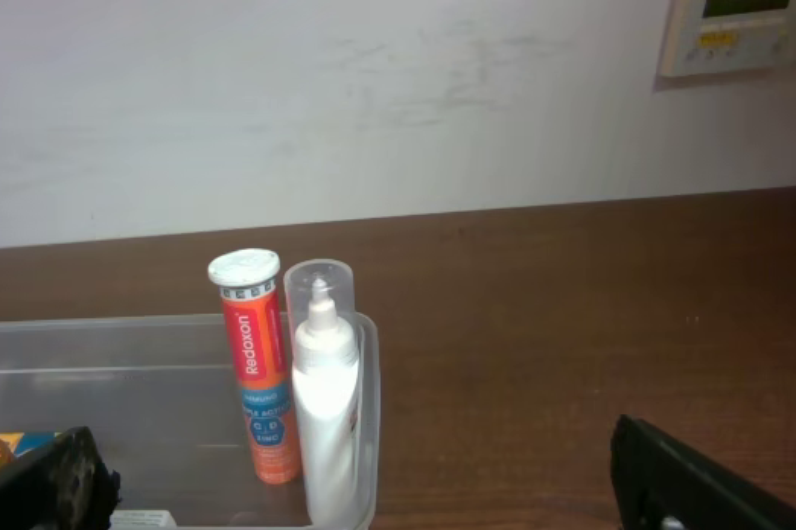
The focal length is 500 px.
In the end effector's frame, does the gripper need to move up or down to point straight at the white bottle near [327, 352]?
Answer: down
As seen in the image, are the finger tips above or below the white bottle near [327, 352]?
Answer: below
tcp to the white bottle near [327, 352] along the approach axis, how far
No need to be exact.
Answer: 11 centimetres
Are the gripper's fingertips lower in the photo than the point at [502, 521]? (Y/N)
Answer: N
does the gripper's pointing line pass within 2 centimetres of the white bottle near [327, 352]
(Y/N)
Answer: N
